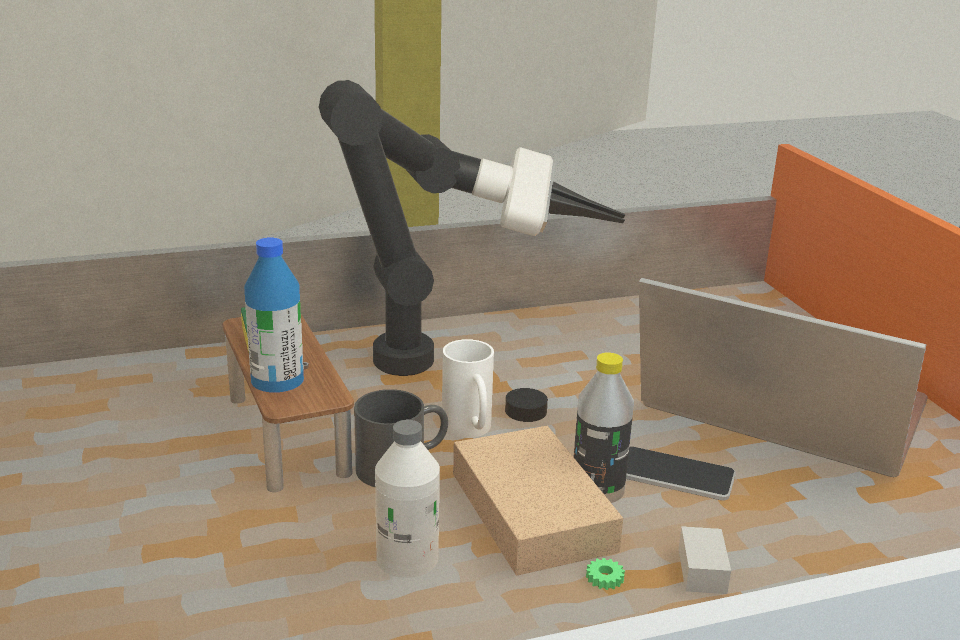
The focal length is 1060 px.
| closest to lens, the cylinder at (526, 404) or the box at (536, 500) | box |
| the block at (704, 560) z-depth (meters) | 1.13 |
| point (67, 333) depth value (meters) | 1.54 |
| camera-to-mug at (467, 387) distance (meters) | 1.37 |
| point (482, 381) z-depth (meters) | 1.34 |
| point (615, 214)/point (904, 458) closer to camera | point (904, 458) |
